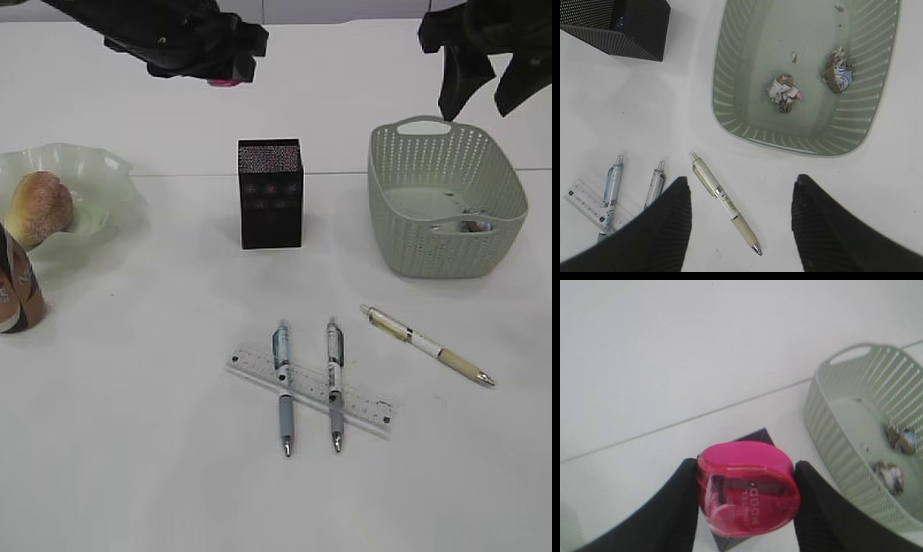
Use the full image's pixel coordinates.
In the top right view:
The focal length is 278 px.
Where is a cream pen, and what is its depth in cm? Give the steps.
Location: (725, 204)
Opposite edges: (689, 153), (760, 255)
Size in the image = √((760 − 689)² + (255 − 153)²) = 124 px
Real size ≈ 14.7 cm
Distance = focal length × real size ÷ size in the image = 278 × 14.7 ÷ 124 = 33.0 cm
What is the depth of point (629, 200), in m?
0.347
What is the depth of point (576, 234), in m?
0.348
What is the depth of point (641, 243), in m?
0.071
